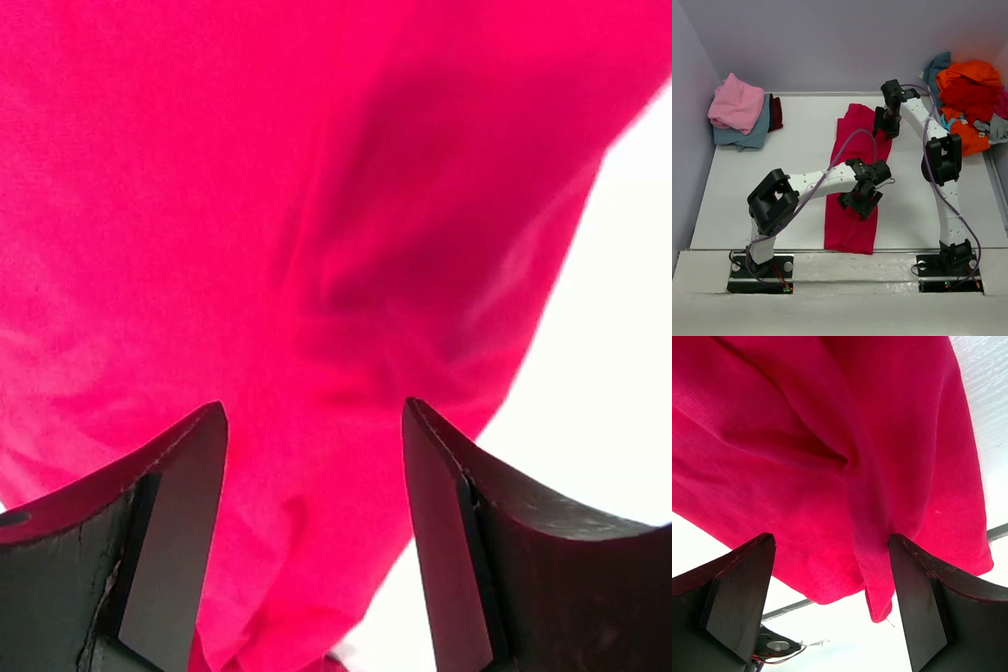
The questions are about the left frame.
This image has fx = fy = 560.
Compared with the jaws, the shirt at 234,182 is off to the left.
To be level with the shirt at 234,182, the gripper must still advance 5.1 centimetres.
